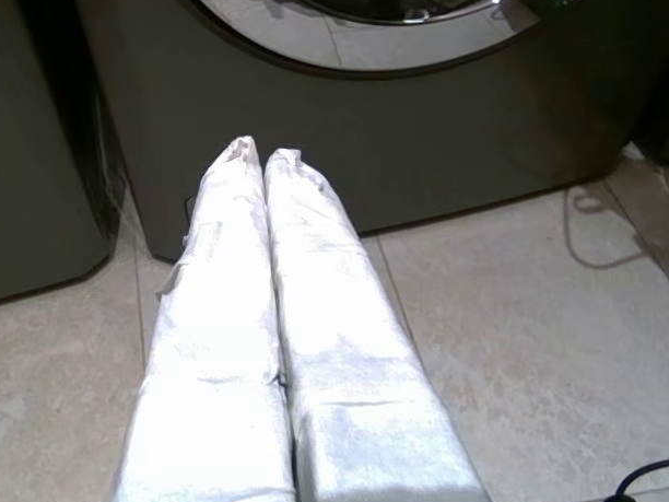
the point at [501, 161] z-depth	0.975 m
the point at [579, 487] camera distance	0.838 m
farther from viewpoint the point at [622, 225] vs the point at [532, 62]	The point at [622, 225]
